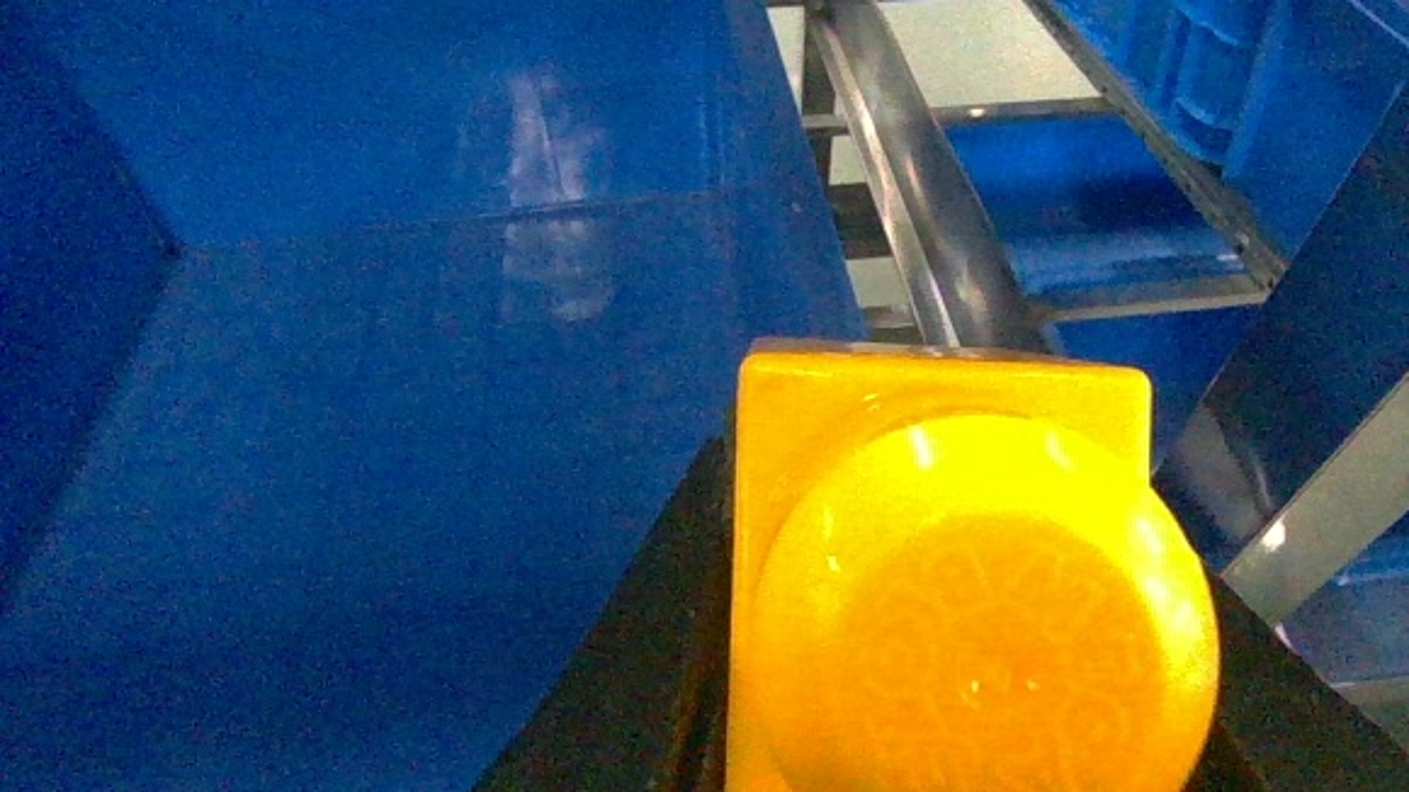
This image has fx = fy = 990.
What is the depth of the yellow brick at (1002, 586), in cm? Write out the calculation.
True size ≈ 3.2 cm
Edge pixels: (733, 579), (1211, 592)
Apparent size = √((1211 - 733)² + (592 - 579)²) = 478 px
Depth = focal length × true size / apparent size = 990 × 3.2 / 478 = 6.6 cm
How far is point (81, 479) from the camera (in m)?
0.44
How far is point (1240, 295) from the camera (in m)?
0.61
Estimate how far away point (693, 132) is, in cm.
55.9
